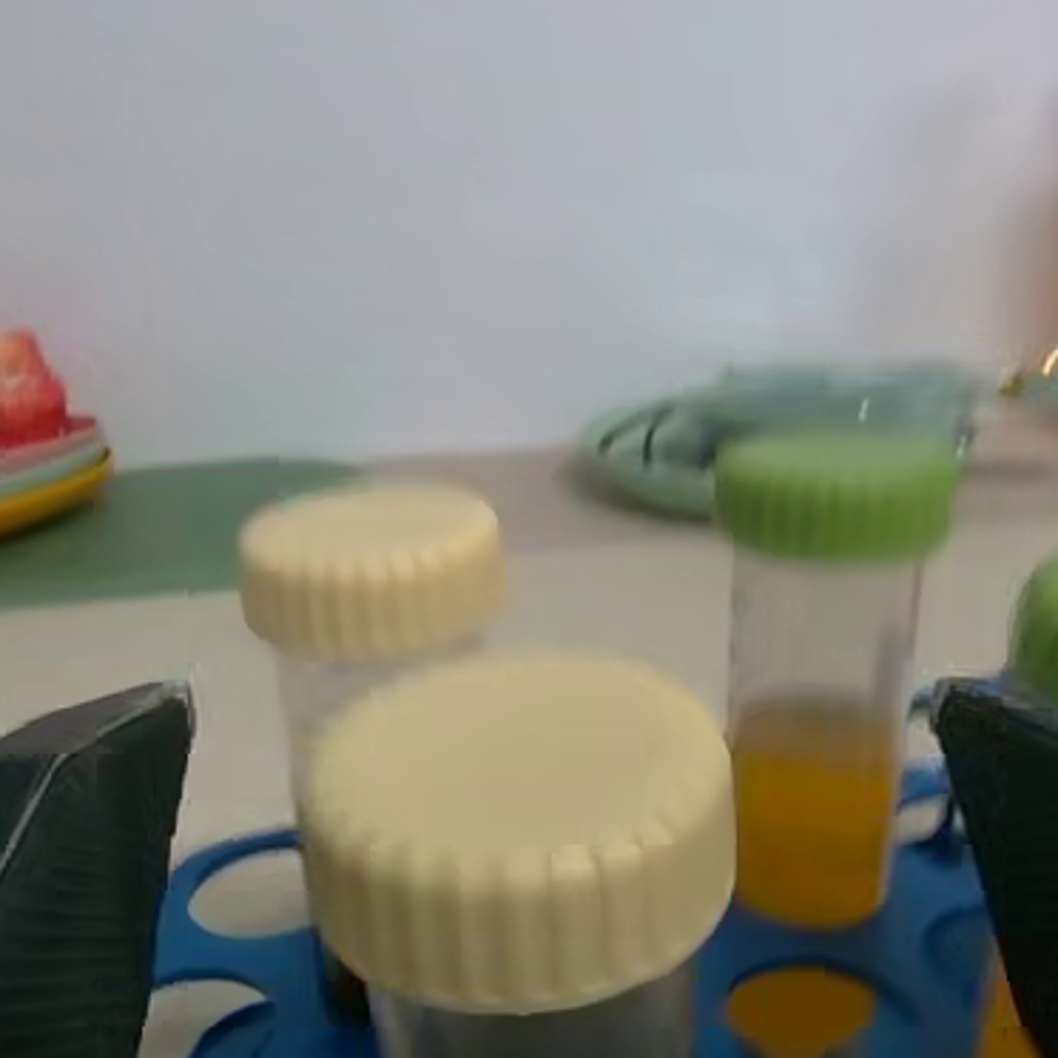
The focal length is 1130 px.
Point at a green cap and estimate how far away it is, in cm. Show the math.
Position in the image: (806, 496)
Edges: (718, 496), (954, 496)
Size in pixels = 954 − 718 = 236 px
True size ≈ 3.3 cm
Distance from the camera = focal length × true size ÷ size in pixels = 1130 × 3.3 ÷ 236 = 15.8 cm
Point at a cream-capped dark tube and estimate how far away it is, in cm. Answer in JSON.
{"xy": [513, 814], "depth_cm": 7.8}
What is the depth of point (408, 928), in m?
0.076
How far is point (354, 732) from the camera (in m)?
0.089
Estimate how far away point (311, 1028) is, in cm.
16.1
